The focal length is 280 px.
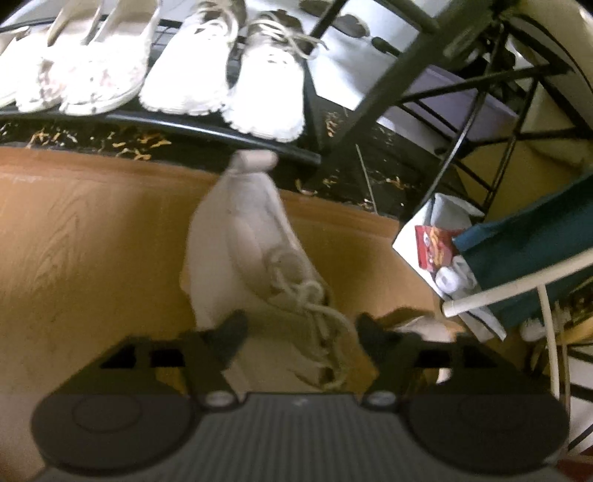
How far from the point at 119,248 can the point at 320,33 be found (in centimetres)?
47.1

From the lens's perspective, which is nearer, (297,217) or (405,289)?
(297,217)

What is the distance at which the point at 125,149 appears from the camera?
252 millimetres

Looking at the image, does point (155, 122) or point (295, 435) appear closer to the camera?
point (295, 435)

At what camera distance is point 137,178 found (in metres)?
0.247

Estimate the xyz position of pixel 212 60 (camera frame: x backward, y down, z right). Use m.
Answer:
(-0.218, -0.193, -0.087)

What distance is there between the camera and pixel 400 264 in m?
0.383

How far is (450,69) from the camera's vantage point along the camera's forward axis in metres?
0.913

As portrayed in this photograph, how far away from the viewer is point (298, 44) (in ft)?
0.861

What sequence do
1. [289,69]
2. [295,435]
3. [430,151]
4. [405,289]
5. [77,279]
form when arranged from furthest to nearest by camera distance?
[430,151] → [405,289] → [289,69] → [77,279] → [295,435]

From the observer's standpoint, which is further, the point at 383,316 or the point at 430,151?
the point at 430,151

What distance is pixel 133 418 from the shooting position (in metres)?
0.045

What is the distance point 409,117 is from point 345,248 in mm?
588

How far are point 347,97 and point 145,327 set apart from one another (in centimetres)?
60.8

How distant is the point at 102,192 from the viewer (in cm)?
22.2

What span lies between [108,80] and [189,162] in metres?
0.139

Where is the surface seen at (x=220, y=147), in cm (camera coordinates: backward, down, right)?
(-31.7, -13.0, -9.8)

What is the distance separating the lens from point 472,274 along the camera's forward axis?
1.378ft

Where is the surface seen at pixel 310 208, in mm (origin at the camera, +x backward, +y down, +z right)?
(-342, -54, 14)

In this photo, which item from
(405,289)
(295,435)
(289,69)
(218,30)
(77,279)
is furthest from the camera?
(405,289)

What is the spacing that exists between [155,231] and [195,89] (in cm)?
14.1

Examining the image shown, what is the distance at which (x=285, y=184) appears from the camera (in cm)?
33.8

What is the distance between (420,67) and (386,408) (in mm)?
259
